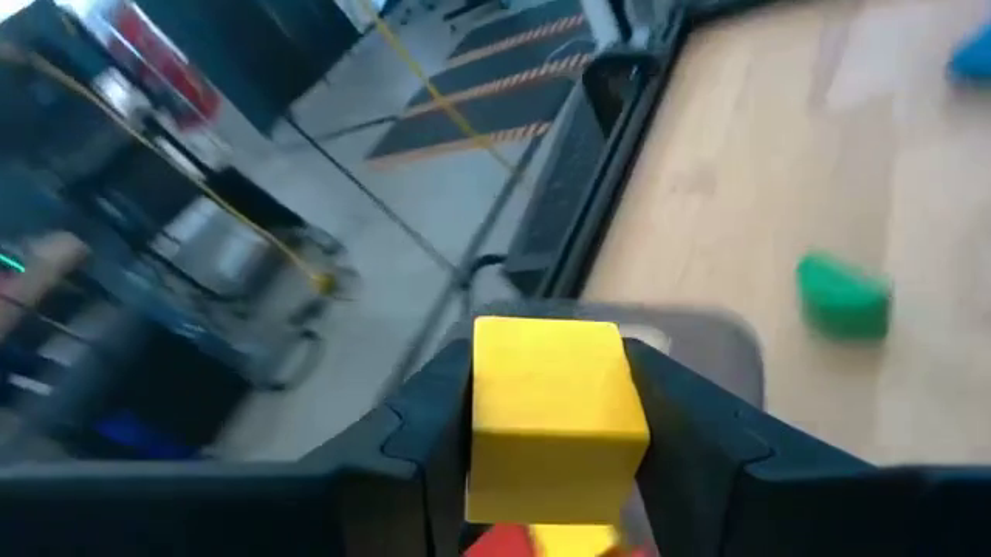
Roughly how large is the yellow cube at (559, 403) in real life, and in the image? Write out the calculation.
True size ≈ 3.9 cm
Edge pixels: (555, 523), (563, 321)
Size in the image = √((563 − 555)² + (523 − 321)²) = 202 px
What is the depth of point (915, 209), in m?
0.25
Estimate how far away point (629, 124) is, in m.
0.40
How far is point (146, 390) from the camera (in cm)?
195.1
